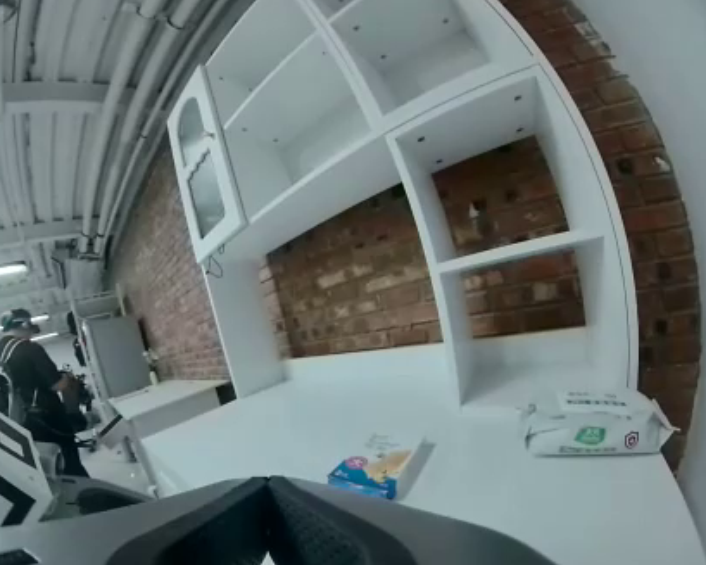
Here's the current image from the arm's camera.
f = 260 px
### How far back from the lens is the surface at (384, 439)? A rough figure will do.
Looking through the camera, the surface at (384, 439) is about 354 mm away.

### How far back from the lens is the surface at (406, 477)? A rough figure will do.
Looking through the camera, the surface at (406, 477) is about 265 mm away.

### How far back from the lens is the surface at (88, 455)? A rough figure will do.
Looking through the camera, the surface at (88, 455) is about 1523 mm away.

### How far back from the lens is the surface at (468, 489)? A rough figure will do.
Looking through the camera, the surface at (468, 489) is about 233 mm away.

### How far back from the lens is the surface at (180, 474)? A rough figure will do.
Looking through the camera, the surface at (180, 474) is about 312 mm away.

